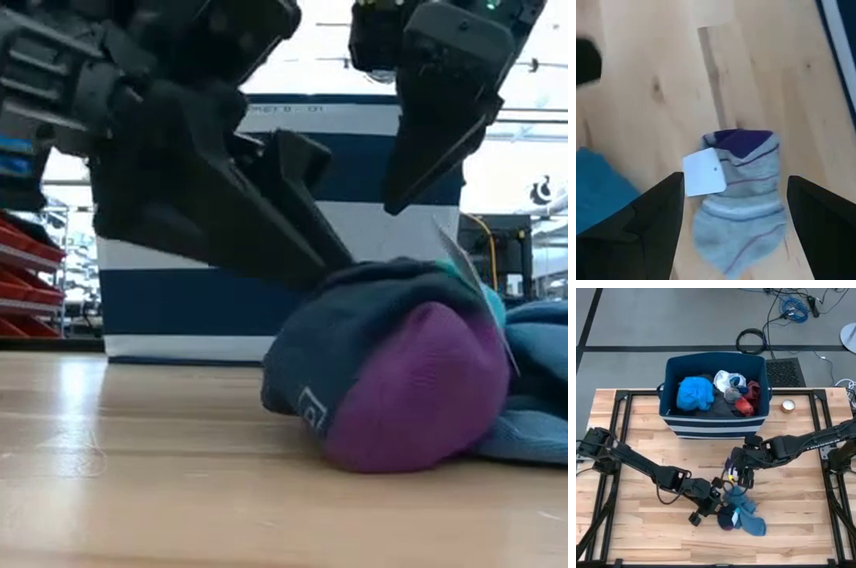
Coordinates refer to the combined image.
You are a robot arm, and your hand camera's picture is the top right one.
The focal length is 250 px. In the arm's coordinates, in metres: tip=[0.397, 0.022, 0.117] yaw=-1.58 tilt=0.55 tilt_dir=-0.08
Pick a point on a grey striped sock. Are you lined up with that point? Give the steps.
Grey striped sock: pixel (740, 203)
Going straight down, the gripper lands at: (722, 187)
Offset right in the image ≈ 0.014 m
Offset up in the image ≈ -0.012 m
Image right, in the arm's axes = (cos(yaw), sin(yaw)) = (cos(-1.58), sin(-1.58)) = (-0.009, -1.000)
Image up, in the arm's axes = (-sin(yaw), cos(yaw)) = (1.000, -0.009)
Move = offset right × image right + offset up × image up = 0.014 × (-0.009, -1.000) + (-0.012) × (1.000, -0.009) = (-0.012, -0.014) m
Goal = tip + move = (0.397, 0.022) + (-0.012, -0.014) = (0.385, 0.008) m
Distance to move = √((-0.012)² + (-0.014)²) = 0.018 m
Lined up (within 0.02 m)? 0.018 < 0.02, so yes
